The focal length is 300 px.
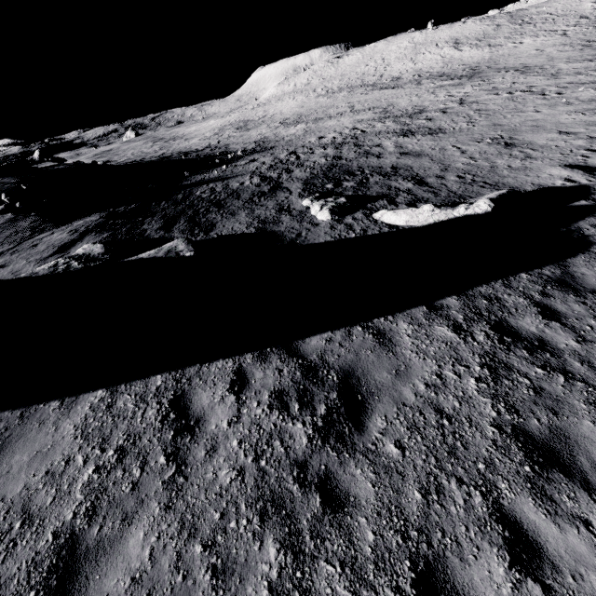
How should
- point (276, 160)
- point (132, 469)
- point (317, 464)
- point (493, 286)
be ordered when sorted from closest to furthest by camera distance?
point (317, 464) → point (132, 469) → point (493, 286) → point (276, 160)

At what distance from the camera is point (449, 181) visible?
12.1 metres

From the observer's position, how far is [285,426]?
14.6ft

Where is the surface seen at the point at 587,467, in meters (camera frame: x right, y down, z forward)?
(3.42, 2.01, 3.52)

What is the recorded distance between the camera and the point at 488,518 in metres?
3.29

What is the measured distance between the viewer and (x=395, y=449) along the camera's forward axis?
3.99m

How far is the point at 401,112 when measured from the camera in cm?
2723

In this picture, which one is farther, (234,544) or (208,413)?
(208,413)

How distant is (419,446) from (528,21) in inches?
2806

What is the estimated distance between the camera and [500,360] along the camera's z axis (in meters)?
4.86

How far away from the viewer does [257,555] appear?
3.30m

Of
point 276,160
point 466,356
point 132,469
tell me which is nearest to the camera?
point 132,469

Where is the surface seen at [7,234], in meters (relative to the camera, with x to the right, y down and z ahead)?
(-12.91, -2.84, 13.27)

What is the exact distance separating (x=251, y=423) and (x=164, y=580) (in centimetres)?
192

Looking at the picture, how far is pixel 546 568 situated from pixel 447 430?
1485 millimetres

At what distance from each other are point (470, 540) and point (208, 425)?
3613mm

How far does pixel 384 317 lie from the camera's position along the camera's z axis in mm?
6094

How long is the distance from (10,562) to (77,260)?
28.9 ft

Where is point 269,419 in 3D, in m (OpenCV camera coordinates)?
(-0.44, 1.87, 4.59)

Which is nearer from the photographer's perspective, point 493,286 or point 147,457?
point 147,457

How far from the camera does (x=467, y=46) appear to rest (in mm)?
47281

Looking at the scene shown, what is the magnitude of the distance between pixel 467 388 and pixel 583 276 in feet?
13.8
